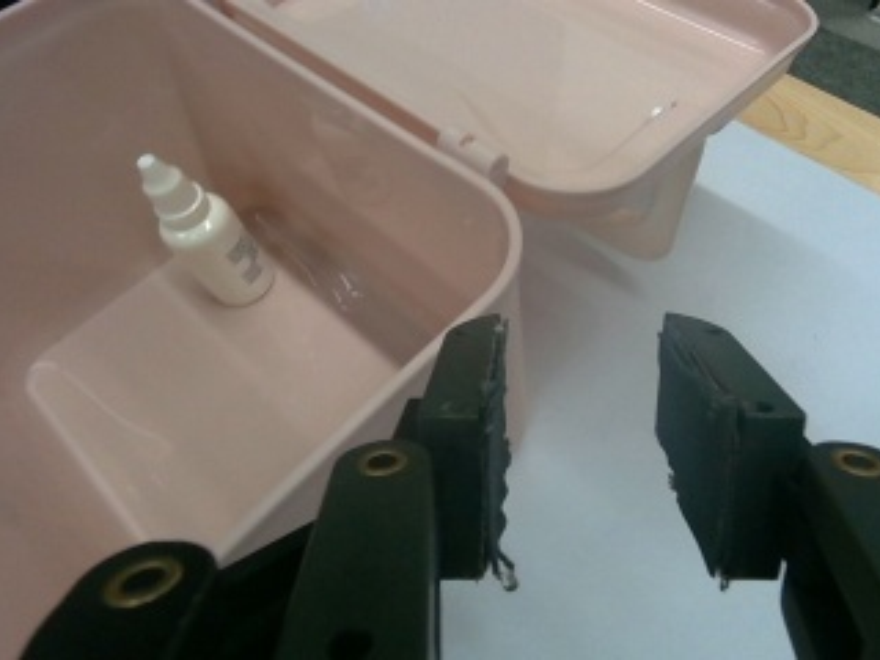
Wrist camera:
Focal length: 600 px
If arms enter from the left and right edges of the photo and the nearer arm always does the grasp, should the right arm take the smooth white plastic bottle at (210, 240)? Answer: No
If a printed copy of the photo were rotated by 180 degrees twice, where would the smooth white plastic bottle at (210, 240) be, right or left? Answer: Left
